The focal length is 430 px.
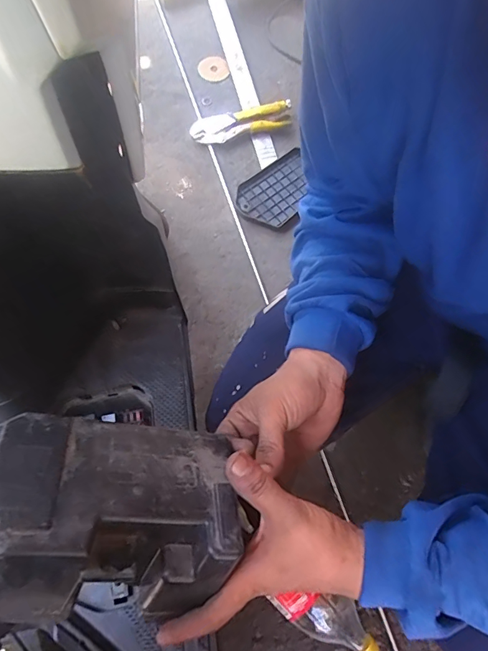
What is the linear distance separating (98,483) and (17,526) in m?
0.049

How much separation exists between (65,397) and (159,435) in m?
0.207

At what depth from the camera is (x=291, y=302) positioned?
1.296 feet

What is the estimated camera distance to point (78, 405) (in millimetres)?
478

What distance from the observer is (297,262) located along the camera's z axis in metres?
0.436

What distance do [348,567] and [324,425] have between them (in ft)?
0.370

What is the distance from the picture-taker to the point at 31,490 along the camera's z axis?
255 mm

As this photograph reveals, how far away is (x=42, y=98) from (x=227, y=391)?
1.087ft

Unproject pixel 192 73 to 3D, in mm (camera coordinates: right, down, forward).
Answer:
(-115, -559, 949)

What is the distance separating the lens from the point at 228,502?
29.6 cm

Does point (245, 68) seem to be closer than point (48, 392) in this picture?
No

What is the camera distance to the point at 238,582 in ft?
0.961

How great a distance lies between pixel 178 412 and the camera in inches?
17.97

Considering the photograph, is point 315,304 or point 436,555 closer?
point 436,555

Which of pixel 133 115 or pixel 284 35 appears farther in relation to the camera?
pixel 284 35

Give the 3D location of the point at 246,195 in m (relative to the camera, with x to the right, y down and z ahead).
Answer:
(0.005, -0.257, 0.848)

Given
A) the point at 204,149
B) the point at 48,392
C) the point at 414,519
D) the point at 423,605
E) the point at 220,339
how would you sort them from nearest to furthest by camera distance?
the point at 423,605, the point at 414,519, the point at 48,392, the point at 220,339, the point at 204,149

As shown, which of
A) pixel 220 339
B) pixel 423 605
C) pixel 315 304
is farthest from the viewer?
pixel 220 339

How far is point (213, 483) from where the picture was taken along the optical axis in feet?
0.995

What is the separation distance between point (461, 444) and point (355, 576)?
0.670ft

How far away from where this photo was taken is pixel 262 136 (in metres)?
0.886

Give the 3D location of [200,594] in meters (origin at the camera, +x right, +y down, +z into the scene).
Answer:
(-0.030, 0.184, 0.297)

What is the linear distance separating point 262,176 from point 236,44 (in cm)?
31.4
